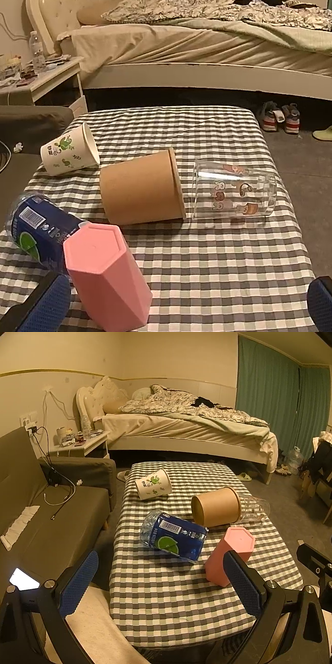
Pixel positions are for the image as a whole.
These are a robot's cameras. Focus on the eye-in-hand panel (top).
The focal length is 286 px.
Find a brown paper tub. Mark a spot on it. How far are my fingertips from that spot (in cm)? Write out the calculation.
Where the fingertips would meet: pixel (193, 271), depth ≈ 12.9 cm
Brown paper tub: pixel (144, 186), depth ≈ 30.0 cm
Forward = object depth - fingertip depth = 30.0 - 12.9 = 17.1 cm
Right of the fingertips ≈ -5.0 cm
Down from the fingertips ≈ -4.3 cm
Total distance = sqrt(forward^2 + right^2 + down^2) = sqrt(17.1^2 + (-5.0)^2 + (-4.3)^2) = 18.3 cm
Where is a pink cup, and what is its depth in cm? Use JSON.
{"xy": [109, 279], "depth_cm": 19.3}
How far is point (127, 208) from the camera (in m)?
0.306
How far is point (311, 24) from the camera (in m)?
1.181
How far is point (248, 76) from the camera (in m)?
1.353
